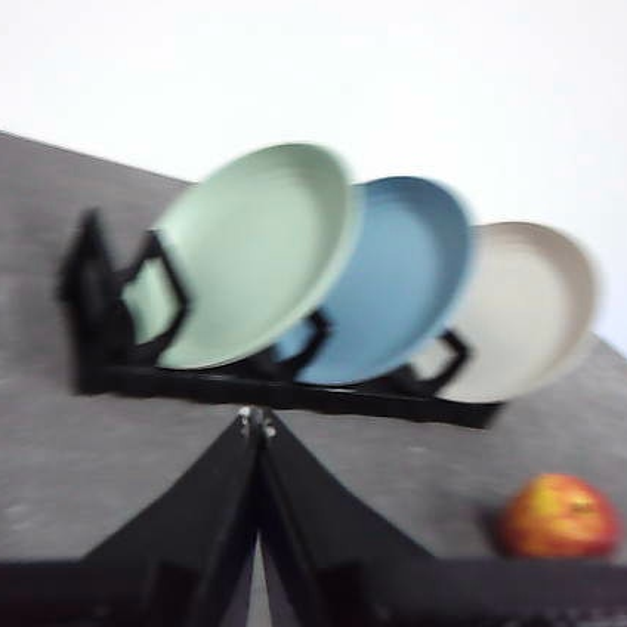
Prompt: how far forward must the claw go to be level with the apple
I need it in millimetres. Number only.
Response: 262

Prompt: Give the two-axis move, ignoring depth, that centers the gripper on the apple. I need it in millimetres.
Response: 206 right and 228 down

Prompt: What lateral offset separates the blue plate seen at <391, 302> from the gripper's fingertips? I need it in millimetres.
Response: 109 right

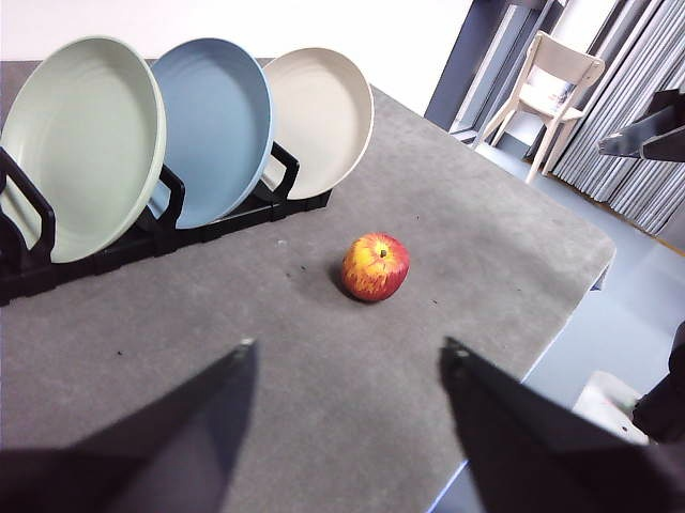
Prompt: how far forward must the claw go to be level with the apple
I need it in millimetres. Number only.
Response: 367

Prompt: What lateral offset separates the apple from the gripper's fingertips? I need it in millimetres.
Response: 29 right

